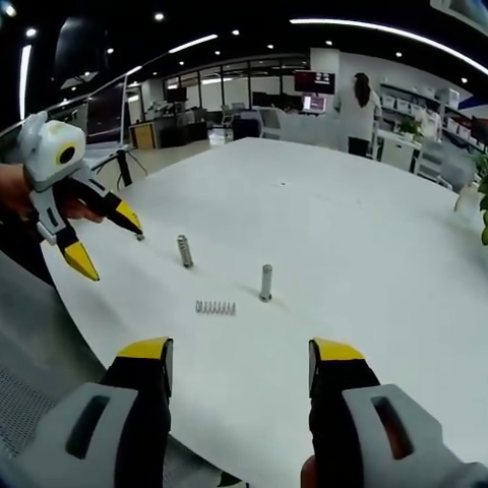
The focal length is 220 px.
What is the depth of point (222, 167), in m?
0.737
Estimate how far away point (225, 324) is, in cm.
26.0
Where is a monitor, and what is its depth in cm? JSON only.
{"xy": [310, 81], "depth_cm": 240.4}
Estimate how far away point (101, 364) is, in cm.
21.6
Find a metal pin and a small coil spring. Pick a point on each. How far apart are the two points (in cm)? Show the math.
Metal pin: at (266, 271), depth ≈ 25.3 cm
Small coil spring: at (203, 307), depth ≈ 28.3 cm
Difference in the image plane ≈ 9.6 cm
Depth difference = 28.3 - 25.3 = 3.0 cm
Straight-line distance = sqrt(difference in the image plane^2 + depth difference^2) = sqrt(9.6^2 + 3.0^2) = 10.1 cm
